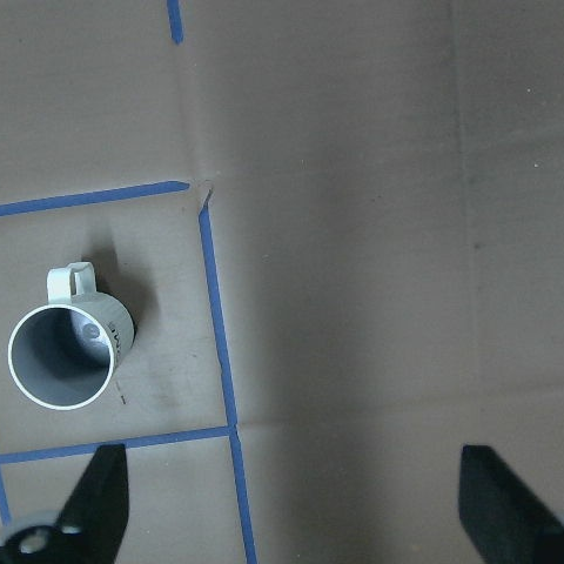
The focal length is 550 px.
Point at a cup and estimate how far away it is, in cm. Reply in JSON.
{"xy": [67, 347], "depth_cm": 51.8}
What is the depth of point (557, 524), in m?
0.103
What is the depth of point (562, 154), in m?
0.490
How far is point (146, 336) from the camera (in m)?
0.519
